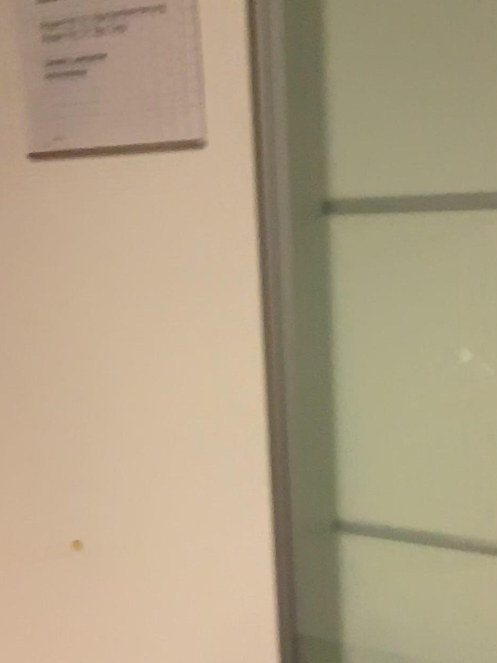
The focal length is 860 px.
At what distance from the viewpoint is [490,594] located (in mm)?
887

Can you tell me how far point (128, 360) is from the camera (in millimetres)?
910

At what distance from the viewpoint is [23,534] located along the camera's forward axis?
103cm

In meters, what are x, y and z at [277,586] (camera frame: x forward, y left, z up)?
(0.87, -0.03, -0.26)

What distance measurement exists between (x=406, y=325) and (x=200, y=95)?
303 millimetres

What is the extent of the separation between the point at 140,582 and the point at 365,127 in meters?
0.55

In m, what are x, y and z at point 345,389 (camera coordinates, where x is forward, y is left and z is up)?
(0.87, -0.10, -0.06)

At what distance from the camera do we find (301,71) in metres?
0.86

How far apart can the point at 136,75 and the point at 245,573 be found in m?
0.51

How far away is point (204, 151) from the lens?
2.72ft

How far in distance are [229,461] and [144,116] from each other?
35 centimetres

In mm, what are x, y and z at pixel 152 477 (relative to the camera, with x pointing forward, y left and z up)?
(924, 103, -157)

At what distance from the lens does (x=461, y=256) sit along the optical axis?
840mm

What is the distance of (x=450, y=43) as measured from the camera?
2.66 feet

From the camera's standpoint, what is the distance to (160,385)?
897mm

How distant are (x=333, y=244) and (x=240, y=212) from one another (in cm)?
11

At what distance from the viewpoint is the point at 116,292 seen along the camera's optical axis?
2.96 feet
